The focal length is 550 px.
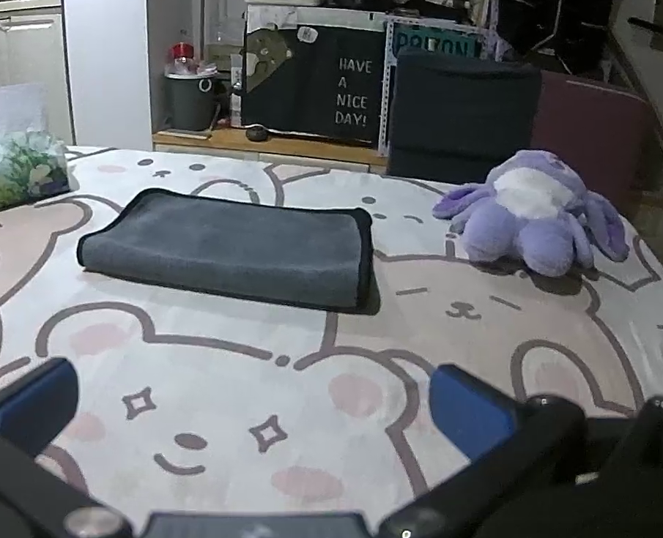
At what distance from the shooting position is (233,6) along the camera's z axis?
95.07 inches

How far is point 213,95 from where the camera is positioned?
7.759 ft

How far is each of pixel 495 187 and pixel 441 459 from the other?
1.363 ft

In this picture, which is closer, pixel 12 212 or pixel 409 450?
pixel 409 450

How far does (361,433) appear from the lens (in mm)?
389

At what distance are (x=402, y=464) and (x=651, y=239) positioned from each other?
2.442 metres

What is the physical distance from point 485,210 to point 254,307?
0.935 feet

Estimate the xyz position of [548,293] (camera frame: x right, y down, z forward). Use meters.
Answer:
(0.240, 0.028, 0.569)

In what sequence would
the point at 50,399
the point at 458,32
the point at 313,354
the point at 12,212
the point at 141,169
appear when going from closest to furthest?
the point at 50,399 < the point at 313,354 < the point at 12,212 < the point at 141,169 < the point at 458,32

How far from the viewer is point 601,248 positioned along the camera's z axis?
65.8cm

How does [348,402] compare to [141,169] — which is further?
[141,169]

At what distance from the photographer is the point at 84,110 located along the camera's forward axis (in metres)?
2.298

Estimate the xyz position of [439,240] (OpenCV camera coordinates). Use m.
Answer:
(0.130, -0.033, 0.649)

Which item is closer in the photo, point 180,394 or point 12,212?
point 180,394

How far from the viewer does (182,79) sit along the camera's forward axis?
7.347ft

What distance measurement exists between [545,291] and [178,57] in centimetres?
220.9

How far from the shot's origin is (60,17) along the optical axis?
2.072 m

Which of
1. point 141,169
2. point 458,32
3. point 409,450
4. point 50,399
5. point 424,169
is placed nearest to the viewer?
point 50,399

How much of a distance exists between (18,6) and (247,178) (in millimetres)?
2167

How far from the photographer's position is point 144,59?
2.143 m

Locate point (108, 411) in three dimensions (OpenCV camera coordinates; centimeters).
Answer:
(-16.5, 11.0, 37.6)

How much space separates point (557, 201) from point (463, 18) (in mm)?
1895

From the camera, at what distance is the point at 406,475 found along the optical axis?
0.360 metres
